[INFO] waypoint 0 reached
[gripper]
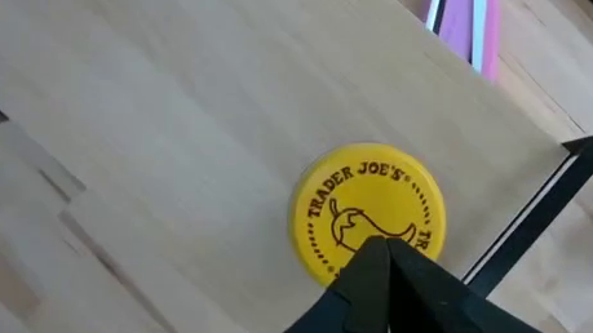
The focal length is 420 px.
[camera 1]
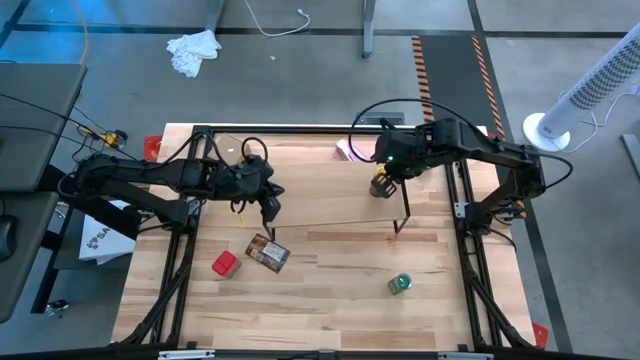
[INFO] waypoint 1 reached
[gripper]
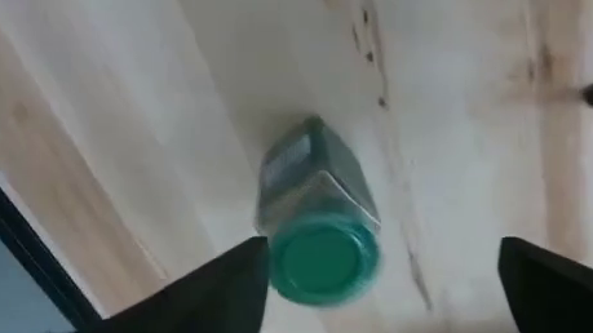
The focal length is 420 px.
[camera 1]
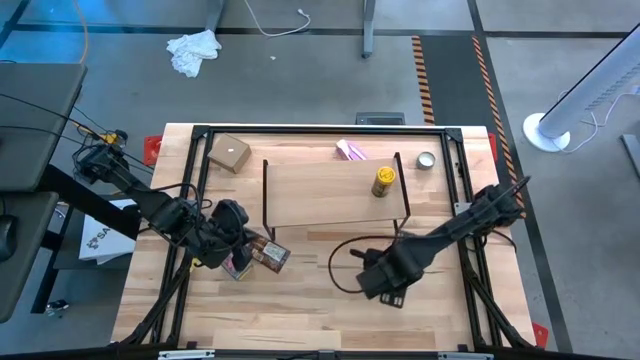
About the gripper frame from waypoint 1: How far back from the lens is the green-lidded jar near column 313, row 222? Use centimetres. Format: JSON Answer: {"estimate_cm": 15}
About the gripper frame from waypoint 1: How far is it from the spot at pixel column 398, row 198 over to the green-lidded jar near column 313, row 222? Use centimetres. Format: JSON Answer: {"estimate_cm": 13}
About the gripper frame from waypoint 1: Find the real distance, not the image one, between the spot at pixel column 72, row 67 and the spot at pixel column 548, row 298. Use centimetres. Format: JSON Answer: {"estimate_cm": 24}
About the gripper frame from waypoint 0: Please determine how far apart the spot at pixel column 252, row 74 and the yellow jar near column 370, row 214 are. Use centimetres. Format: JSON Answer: {"estimate_cm": 14}
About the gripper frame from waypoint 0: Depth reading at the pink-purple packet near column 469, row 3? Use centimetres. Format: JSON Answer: {"estimate_cm": 34}
